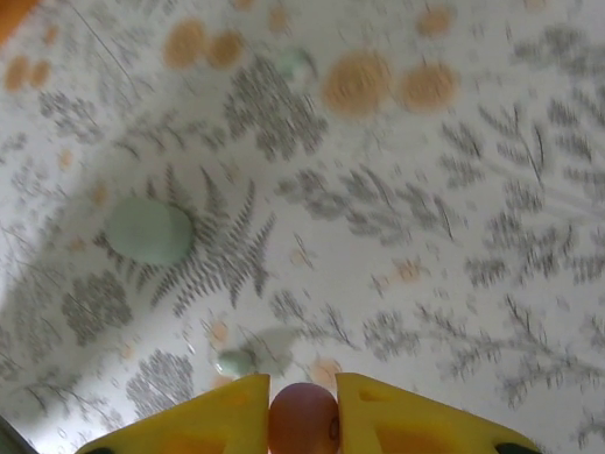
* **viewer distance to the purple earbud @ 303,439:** 3 inches
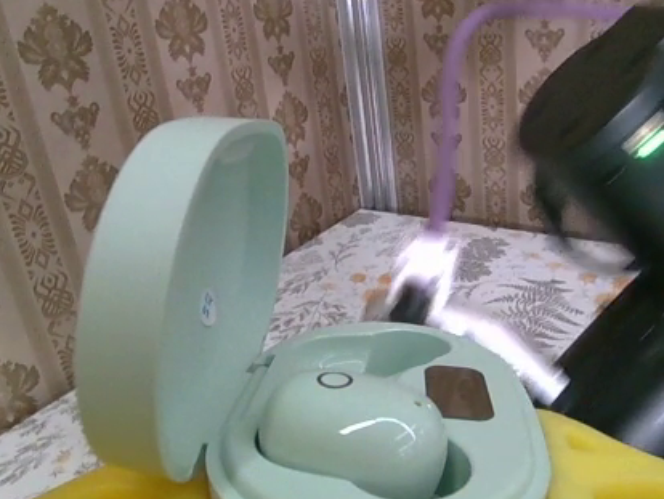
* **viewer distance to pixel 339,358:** 4 inches
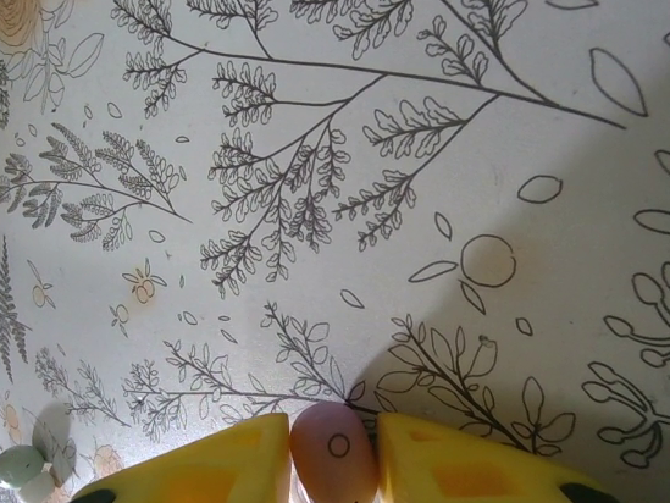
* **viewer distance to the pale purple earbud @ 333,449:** 3 inches
